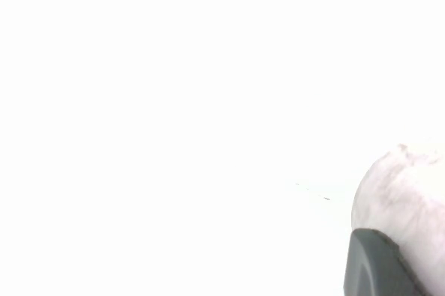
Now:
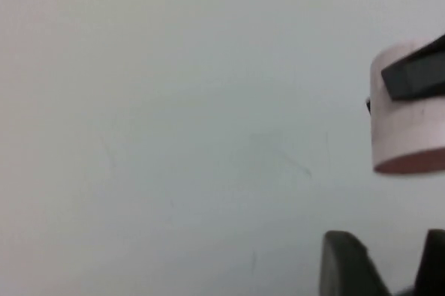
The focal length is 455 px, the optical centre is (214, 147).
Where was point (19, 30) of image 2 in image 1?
out of view
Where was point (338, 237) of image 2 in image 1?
on the gripper
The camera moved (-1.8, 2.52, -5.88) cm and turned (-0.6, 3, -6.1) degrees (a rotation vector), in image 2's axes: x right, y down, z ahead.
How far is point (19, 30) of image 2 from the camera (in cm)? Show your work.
Same point in image 1: out of view, so can't triangulate
Depth: about 25.0 cm
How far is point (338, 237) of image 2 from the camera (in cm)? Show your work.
Same point in image 1: it moves with the camera, so can't triangulate
Depth: about 10.8 cm
